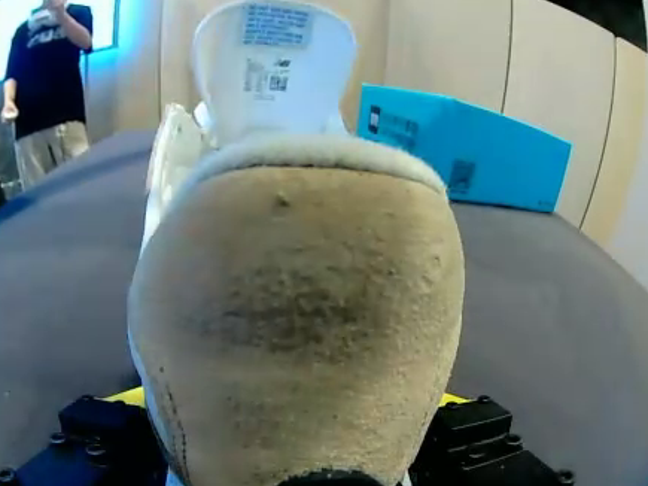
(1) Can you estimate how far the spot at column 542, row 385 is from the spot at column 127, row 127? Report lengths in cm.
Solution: Around 226.4 centimetres
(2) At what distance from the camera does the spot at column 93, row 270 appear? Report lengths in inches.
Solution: Around 7.6 inches
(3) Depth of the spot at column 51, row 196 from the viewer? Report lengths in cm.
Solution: Around 31.6 centimetres
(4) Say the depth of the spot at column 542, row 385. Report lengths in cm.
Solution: Around 14.9 centimetres
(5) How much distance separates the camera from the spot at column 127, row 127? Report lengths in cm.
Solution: Around 168.3 centimetres
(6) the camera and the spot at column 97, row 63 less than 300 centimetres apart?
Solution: Yes
